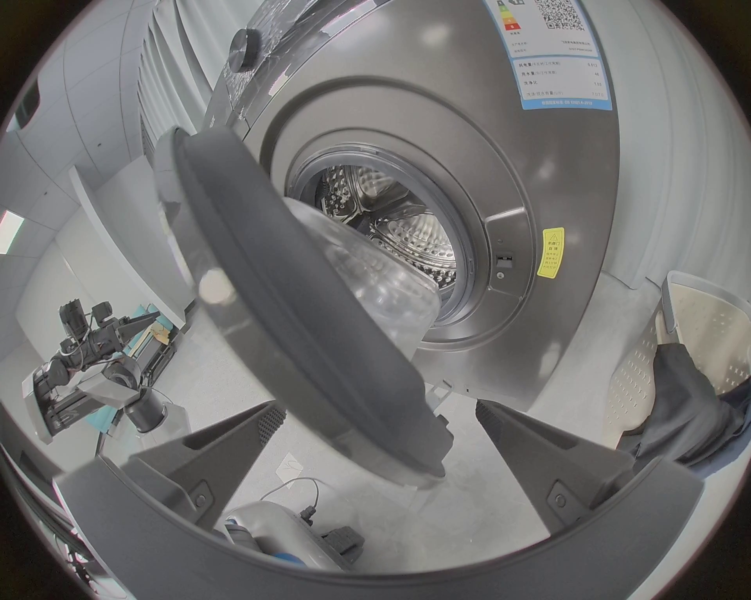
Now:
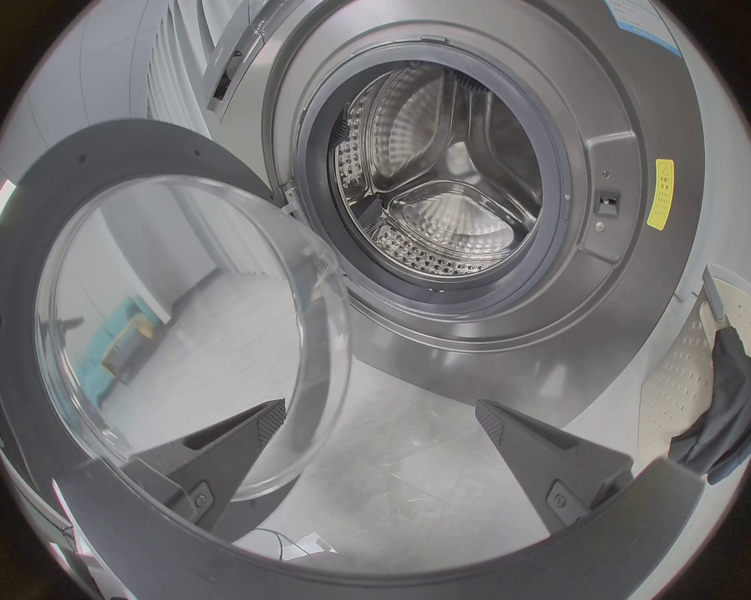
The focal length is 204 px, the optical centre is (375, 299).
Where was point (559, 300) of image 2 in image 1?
[481, 320]
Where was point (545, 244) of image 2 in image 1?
[462, 287]
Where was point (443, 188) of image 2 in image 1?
[416, 210]
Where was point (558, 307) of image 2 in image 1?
[482, 325]
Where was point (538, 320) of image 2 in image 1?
[471, 332]
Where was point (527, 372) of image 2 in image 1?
[476, 366]
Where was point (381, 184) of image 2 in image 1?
[368, 203]
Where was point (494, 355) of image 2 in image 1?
[449, 353]
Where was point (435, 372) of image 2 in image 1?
[414, 364]
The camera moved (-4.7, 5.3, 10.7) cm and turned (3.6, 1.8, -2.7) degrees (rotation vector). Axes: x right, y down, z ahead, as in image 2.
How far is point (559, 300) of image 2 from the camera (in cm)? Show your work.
In image 1: (481, 320)
Lens distortion: too large to triangulate
Estimated depth: about 16.5 cm
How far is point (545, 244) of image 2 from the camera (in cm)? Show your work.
In image 1: (462, 287)
Lens distortion: too large to triangulate
Estimated depth: about 14.5 cm
